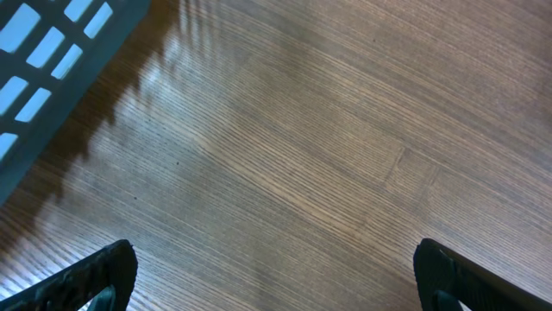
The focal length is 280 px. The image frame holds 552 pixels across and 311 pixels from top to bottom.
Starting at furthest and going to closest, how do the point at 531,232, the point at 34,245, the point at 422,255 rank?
the point at 531,232
the point at 34,245
the point at 422,255

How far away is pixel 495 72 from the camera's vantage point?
0.27m

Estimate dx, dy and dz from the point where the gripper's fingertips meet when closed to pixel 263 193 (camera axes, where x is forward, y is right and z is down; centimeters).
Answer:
(14.7, -1.1, -0.2)

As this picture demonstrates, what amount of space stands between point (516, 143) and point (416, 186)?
0.358 feet

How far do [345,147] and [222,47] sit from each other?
0.474ft

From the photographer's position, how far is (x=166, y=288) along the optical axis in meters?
0.23

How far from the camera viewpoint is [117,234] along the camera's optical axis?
0.757ft

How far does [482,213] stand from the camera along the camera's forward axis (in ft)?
0.82

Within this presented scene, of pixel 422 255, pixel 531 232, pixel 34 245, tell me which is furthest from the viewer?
pixel 531 232

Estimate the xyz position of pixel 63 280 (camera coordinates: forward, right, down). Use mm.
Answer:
(66, -51, 30)

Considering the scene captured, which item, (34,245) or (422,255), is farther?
(34,245)

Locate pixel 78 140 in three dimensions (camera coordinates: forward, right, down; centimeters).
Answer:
(23.9, -17.1, -1.4)

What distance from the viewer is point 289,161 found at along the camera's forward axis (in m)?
0.25

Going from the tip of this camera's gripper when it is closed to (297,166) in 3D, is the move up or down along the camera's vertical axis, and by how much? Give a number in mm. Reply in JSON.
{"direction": "up", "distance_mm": 25}

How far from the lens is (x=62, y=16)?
0.17 metres

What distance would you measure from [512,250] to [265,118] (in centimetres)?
25.1

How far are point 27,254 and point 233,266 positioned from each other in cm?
16.7

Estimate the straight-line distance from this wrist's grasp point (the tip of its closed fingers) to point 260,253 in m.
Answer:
0.15

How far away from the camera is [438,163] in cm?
25.5

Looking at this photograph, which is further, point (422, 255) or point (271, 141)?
point (271, 141)

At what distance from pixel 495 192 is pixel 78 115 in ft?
1.25

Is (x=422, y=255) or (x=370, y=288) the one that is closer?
(x=422, y=255)

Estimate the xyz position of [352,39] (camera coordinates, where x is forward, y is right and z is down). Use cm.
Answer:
(26.7, 7.2, -11.1)

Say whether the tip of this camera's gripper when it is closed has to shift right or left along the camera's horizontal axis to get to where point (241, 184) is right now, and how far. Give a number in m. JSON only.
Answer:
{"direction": "left", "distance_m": 0.030}

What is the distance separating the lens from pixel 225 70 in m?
0.26

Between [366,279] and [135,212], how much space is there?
0.20m

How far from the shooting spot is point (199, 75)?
0.25 meters
